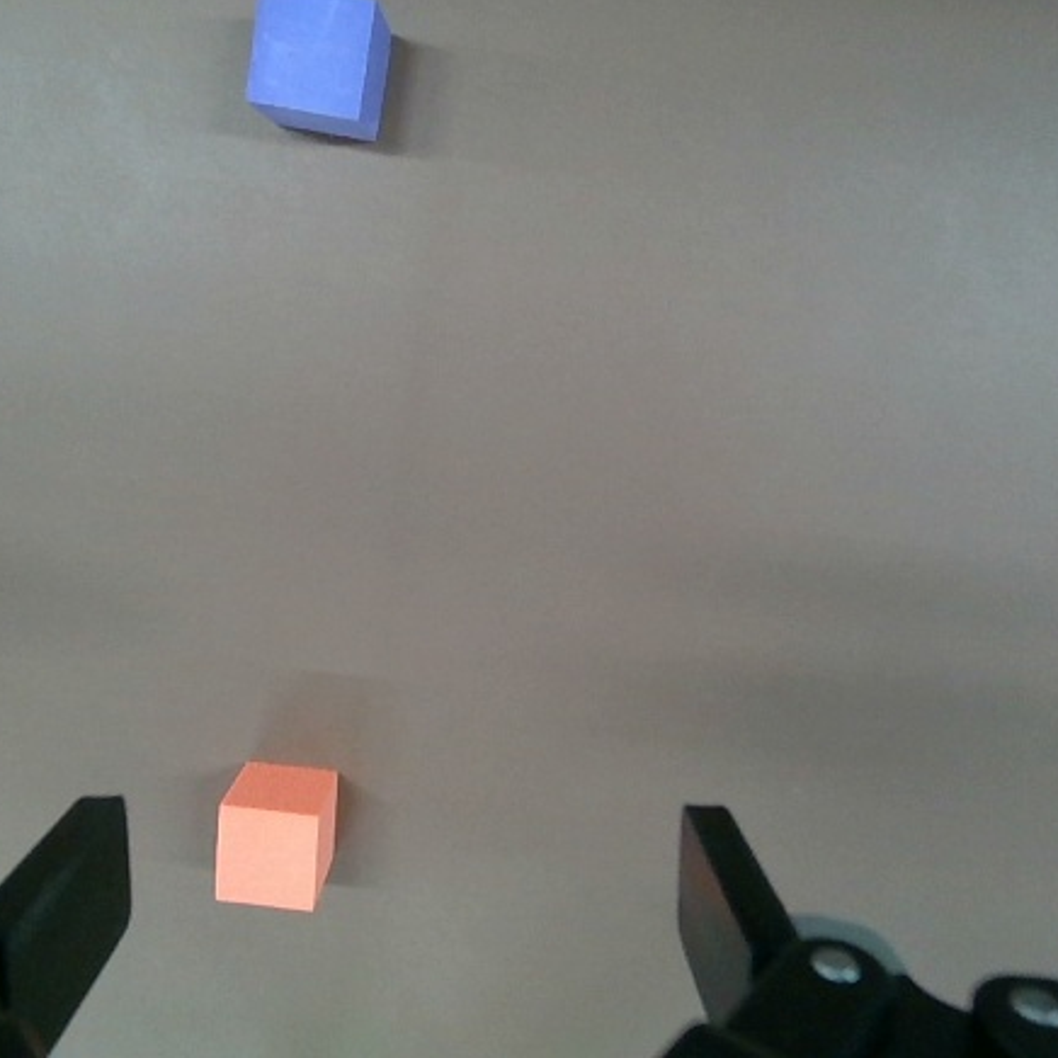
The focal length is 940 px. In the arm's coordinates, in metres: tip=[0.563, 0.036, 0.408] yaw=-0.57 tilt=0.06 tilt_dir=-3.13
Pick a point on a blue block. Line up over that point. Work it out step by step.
Blue block: at (319, 40)
Where the gripper would land: (484, 477)
Error right in the picture ≈ -0.080 m
Error up in the picture ≈ 0.234 m
Picture right, in the arm's axes = (cos(yaw), sin(yaw)) = (cos(-0.57), sin(-0.57)) = (0.842, -0.540)
Picture up, in the arm's axes = (-sin(yaw), cos(yaw)) = (0.540, 0.842)
Move = error right * picture right + error up * picture up = -0.080 * (0.842, -0.540) + 0.234 * (0.540, 0.842) = (0.059, 0.240) m
New position = tip + move = (0.563, 0.036) + (0.059, 0.240) = (0.622, 0.276) m
Length of the move = sqrt(0.059^2 + 0.240^2) = 0.247 m
Already lined up (within 0.02 m)? 0.247 >= 0.02, so no
